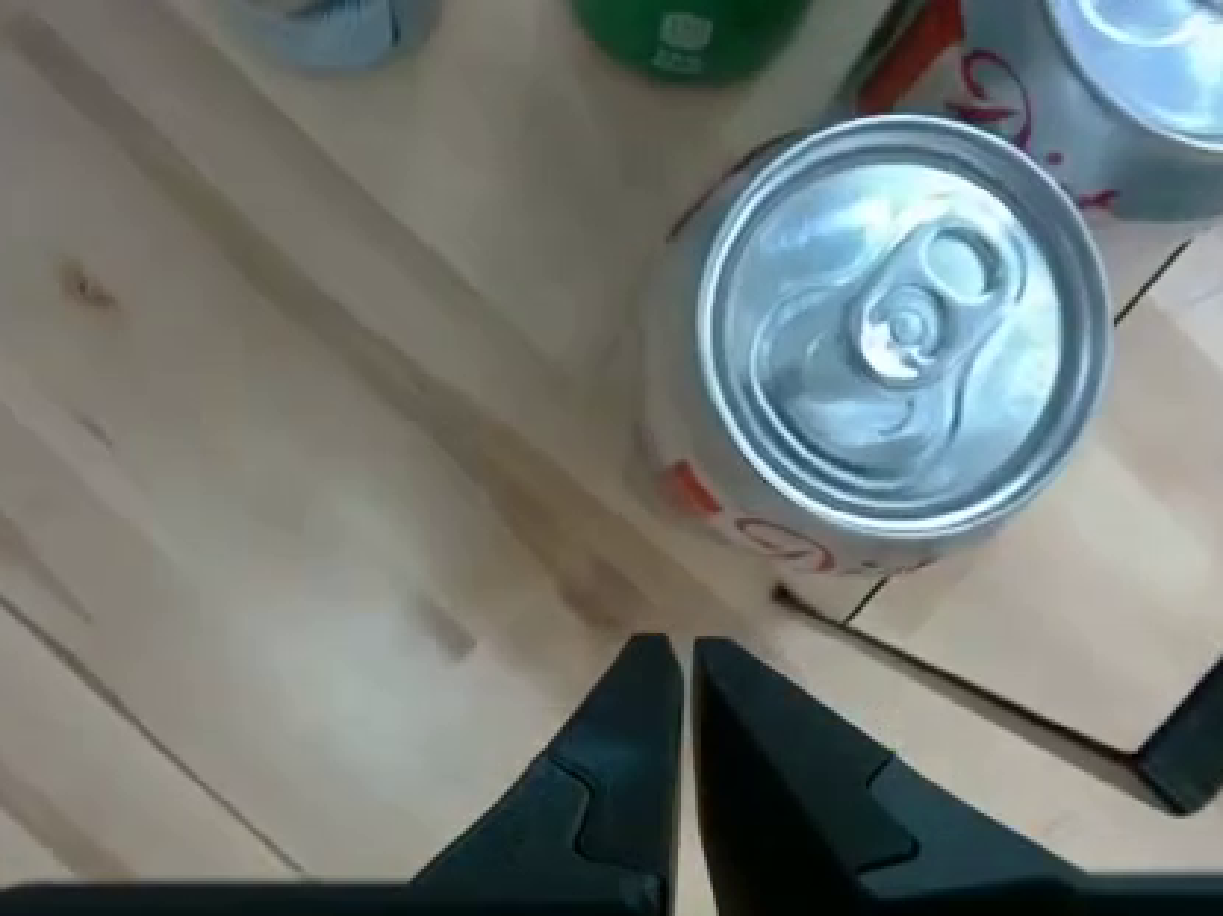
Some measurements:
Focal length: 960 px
Query: Quick one: is the silver-topped can under 4 in wide? Return a boolean.
Result: true
Query: Tell me how far into the scene the silver-topped can sits, measured from the camera. Answer in a sentence.
Result: The range from the camera to the silver-topped can is 4.7 in.
